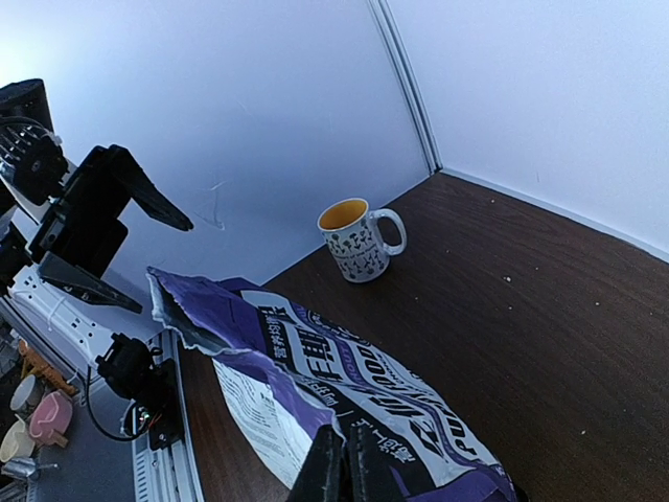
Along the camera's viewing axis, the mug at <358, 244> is 21.7 inches out.
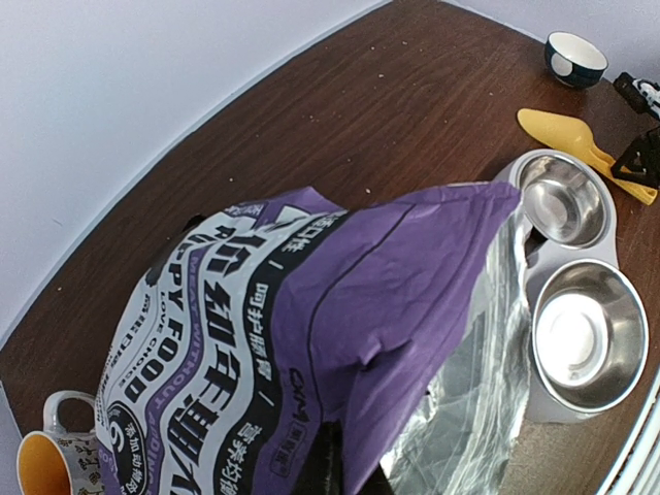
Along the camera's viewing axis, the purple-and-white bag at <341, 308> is 3.8 inches out.
